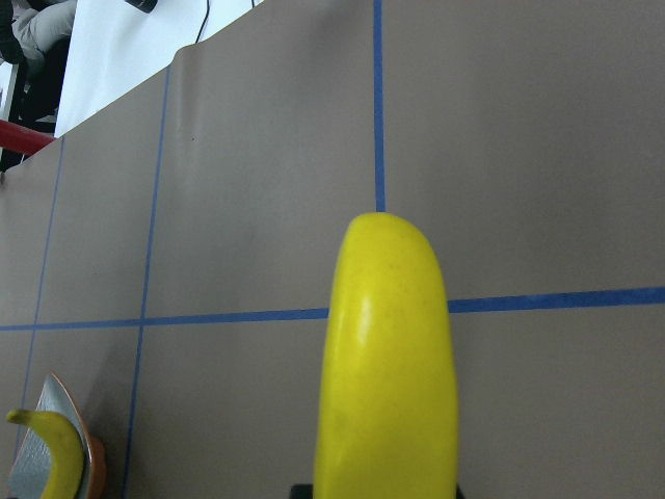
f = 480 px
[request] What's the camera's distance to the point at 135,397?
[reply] 63.7 centimetres, roughly.
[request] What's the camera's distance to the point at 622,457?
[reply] 28.1 centimetres, roughly.
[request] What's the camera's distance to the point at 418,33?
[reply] 43.8 centimetres, roughly.
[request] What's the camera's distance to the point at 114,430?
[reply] 65.6 centimetres, roughly.
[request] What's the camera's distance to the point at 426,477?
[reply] 12.0 centimetres, roughly.
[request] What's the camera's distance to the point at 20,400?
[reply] 89.9 centimetres, roughly.
